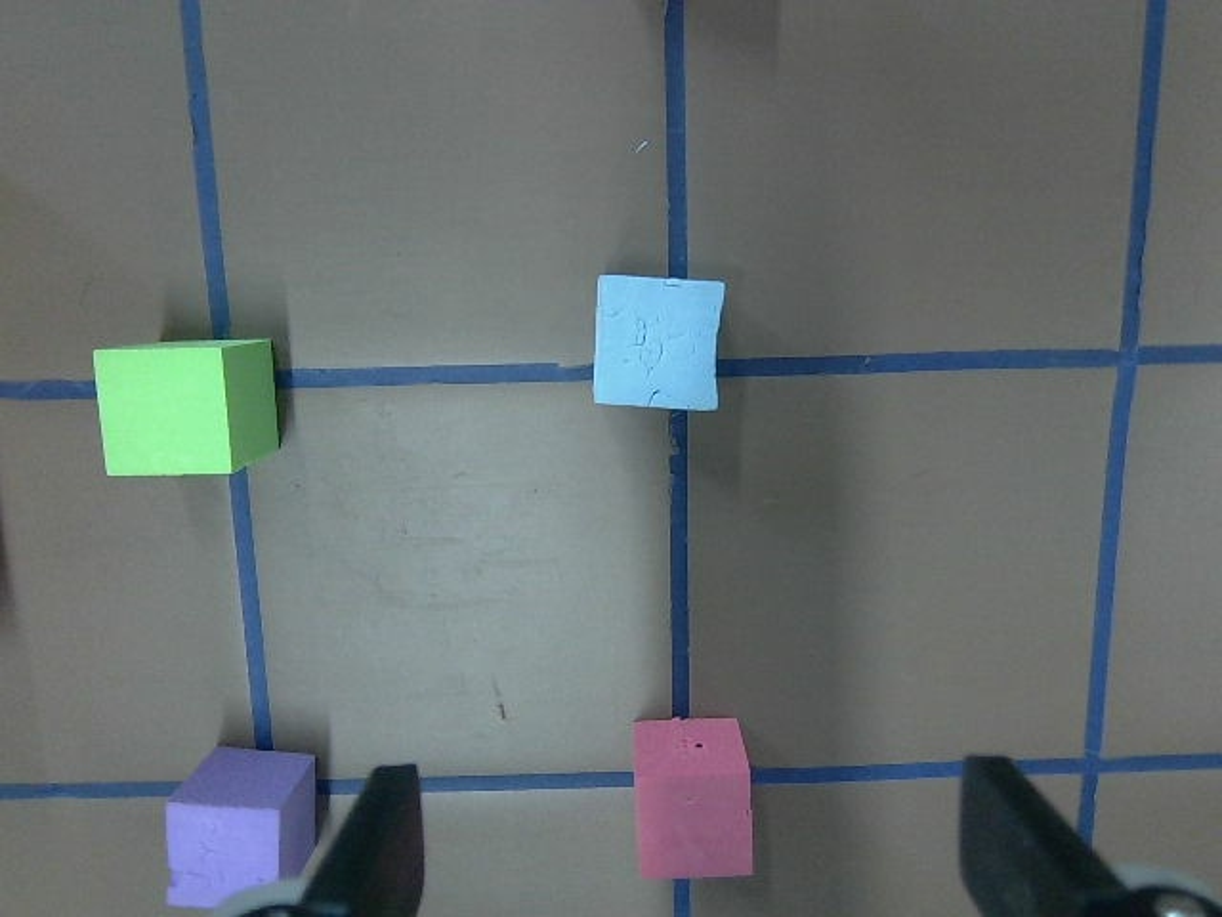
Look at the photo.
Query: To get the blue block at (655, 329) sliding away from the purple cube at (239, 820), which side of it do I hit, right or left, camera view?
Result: Left
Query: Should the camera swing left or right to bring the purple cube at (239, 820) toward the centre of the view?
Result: Left
